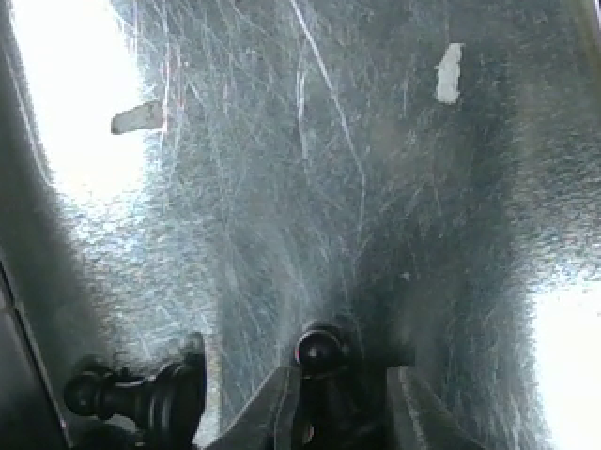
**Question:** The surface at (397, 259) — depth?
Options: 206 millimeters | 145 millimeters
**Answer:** 145 millimeters

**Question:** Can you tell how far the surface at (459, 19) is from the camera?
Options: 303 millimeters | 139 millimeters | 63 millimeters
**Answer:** 139 millimeters

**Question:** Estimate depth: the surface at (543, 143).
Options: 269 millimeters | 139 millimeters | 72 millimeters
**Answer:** 139 millimeters

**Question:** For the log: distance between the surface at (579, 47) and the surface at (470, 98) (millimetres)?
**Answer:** 20 millimeters.

